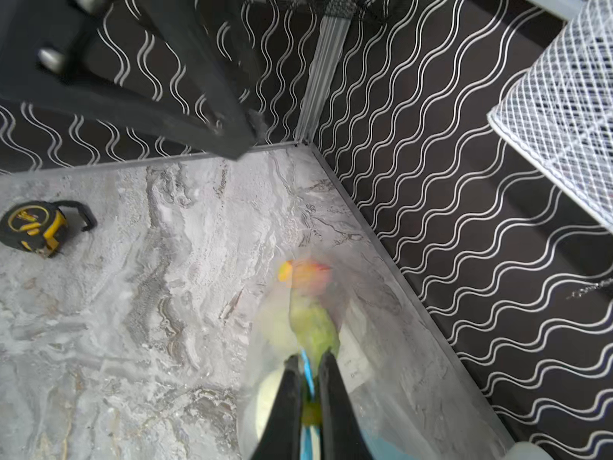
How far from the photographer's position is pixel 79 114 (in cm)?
8.7

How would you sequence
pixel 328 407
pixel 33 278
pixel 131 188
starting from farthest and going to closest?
pixel 131 188 → pixel 33 278 → pixel 328 407

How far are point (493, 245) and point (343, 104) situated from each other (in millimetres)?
393

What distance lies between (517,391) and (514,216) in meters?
0.25

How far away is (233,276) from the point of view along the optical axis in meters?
0.41

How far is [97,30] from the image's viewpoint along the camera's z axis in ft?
0.26

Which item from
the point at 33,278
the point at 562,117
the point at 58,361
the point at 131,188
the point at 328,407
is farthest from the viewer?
the point at 131,188

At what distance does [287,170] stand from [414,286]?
13.71 inches

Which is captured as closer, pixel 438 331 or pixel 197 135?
pixel 197 135

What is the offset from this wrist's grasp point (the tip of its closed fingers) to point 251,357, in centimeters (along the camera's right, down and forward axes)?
(-7.3, 11.2, 25.6)

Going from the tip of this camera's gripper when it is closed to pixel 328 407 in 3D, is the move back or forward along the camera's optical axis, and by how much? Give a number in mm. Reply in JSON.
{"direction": "back", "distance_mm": 26}

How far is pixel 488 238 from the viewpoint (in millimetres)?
380

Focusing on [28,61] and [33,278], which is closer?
[28,61]

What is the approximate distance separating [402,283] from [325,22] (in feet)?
1.66

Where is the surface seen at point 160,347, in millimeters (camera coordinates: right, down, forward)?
(-184, 138, 331)

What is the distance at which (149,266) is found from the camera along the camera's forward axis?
0.38m

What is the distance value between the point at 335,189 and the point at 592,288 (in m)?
0.42

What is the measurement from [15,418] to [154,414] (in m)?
0.13

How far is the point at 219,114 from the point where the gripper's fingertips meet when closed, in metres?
0.10

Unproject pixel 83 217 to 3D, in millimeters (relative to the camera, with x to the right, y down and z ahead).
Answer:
(-331, -18, 387)

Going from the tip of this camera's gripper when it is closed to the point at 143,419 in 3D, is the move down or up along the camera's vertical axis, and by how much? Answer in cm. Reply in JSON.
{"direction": "down", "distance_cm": 14.8}

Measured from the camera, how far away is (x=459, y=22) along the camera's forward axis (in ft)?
1.13

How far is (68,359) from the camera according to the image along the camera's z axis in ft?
0.99

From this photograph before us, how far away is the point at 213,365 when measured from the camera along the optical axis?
33.5 cm

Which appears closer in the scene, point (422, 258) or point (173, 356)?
point (173, 356)

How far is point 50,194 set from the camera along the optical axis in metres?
0.40

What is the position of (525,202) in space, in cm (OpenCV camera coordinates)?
(28.9, -3.5, 33.3)
